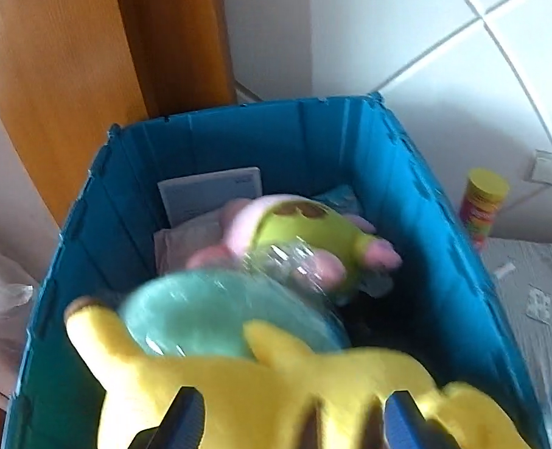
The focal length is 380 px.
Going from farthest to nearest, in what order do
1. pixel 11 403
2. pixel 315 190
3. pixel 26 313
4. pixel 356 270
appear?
1. pixel 26 313
2. pixel 315 190
3. pixel 356 270
4. pixel 11 403

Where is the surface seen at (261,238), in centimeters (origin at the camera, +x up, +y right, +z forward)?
(-1.3, -1.4, 36.2)

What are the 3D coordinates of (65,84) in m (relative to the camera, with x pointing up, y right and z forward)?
(0.239, -0.330, 0.501)

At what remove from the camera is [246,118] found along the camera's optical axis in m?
0.54

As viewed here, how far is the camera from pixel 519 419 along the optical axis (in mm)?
189

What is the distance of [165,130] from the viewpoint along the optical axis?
54.6 cm

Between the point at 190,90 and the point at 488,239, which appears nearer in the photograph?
the point at 190,90

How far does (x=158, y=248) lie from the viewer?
0.57 meters

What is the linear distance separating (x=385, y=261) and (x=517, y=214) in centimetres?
64.4

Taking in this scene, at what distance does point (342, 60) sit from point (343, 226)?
38.3cm

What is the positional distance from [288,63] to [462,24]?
0.32 m

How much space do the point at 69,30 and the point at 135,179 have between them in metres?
0.27

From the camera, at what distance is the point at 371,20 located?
553 mm

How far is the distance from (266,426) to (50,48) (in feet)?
1.93

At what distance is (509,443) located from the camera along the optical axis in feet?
0.45

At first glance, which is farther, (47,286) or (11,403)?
(47,286)

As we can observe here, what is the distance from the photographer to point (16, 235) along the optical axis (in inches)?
39.41

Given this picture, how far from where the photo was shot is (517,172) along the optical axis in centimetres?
70.0

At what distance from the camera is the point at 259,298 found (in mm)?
278

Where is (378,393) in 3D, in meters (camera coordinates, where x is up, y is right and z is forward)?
(-0.086, 0.053, 0.174)

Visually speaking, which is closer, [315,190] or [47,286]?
[47,286]

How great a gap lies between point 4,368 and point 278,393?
1220 millimetres

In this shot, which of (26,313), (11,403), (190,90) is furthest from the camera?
(26,313)
